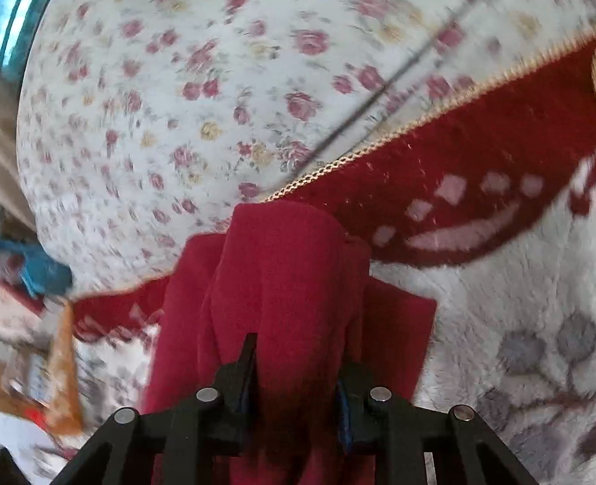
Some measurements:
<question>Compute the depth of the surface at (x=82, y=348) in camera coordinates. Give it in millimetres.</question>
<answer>490</answer>
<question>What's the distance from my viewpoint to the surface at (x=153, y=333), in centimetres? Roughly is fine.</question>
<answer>35</answer>
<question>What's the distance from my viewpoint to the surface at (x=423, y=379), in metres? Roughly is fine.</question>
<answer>0.11</answer>
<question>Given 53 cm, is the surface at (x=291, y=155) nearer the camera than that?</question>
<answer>Yes.</answer>
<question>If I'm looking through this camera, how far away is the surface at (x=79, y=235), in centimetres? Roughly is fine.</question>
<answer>52</answer>
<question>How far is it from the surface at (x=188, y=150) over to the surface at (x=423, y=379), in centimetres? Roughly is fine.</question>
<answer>31</answer>
